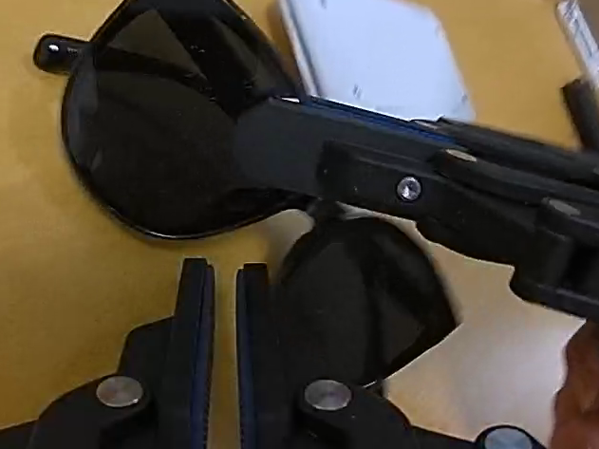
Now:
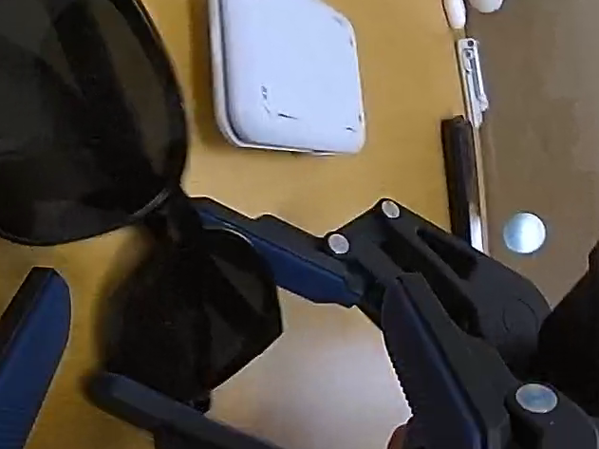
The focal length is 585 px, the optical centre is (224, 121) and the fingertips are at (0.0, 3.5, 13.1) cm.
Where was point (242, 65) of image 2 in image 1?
[328, 71]
